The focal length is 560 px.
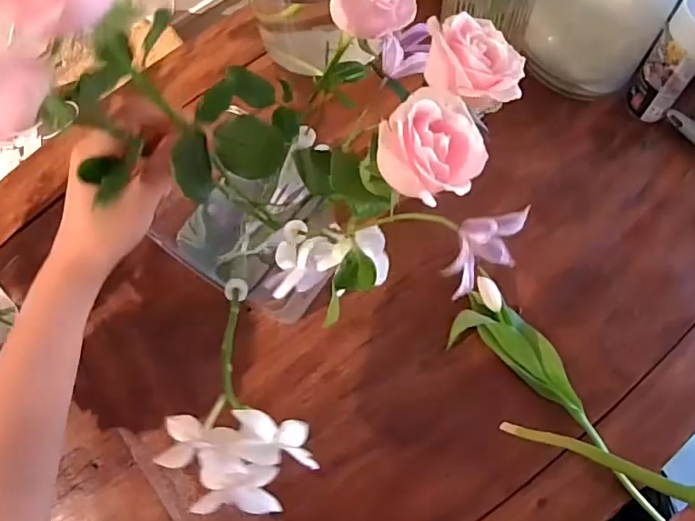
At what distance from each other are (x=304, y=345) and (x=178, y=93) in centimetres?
42.4

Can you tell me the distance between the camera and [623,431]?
594mm

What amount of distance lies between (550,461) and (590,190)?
0.356 m

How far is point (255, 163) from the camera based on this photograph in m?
0.301

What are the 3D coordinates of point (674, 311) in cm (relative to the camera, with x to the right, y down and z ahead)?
(43.4, 6.7, 65.0)

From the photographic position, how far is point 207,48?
0.807m

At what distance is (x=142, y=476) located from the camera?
64.0 centimetres

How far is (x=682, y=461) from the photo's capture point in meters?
1.292

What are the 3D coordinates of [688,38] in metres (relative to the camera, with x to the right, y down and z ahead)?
(0.416, -0.267, 0.548)

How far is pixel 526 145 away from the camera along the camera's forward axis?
713mm

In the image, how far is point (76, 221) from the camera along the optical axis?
1.025 feet

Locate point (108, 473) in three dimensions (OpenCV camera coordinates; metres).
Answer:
(-0.307, 0.278, 0.643)

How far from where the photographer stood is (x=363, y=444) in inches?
24.75

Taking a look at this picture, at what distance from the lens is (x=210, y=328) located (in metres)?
0.688
